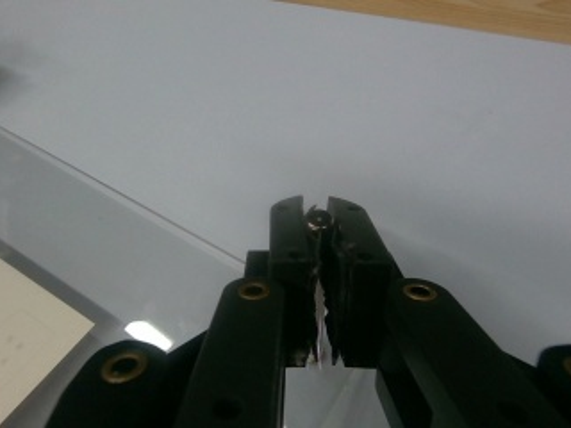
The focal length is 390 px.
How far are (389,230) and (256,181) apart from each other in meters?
0.066

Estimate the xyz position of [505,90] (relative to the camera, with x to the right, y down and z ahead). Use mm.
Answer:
(102, -58, 182)

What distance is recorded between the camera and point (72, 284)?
173 millimetres

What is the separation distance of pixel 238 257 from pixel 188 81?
13.1cm

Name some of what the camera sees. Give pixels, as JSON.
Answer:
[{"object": "small metal pin", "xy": [316, 220]}]

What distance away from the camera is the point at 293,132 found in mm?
195

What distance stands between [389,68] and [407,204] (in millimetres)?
86

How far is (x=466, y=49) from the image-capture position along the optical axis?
20.2 centimetres

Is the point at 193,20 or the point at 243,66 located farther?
the point at 193,20

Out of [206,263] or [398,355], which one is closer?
[398,355]

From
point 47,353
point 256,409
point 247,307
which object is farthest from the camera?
point 47,353

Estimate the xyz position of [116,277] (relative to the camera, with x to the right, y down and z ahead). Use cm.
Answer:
(-7.5, 2.8, 17.0)

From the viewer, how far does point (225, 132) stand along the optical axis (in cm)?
20.5

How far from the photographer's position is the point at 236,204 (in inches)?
7.02

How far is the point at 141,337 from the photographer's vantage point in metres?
0.152

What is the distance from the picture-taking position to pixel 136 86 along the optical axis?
9.68 inches

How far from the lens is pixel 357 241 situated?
83mm

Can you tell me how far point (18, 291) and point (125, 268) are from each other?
0.055m
